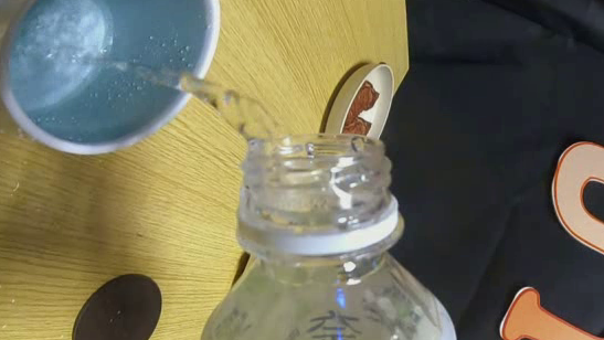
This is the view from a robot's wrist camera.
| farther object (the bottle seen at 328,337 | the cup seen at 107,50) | cup |
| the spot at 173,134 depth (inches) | 10.6 |
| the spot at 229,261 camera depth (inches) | 16.2 |
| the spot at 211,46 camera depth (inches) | 4.9 |
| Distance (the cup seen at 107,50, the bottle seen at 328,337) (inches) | 6.6 |
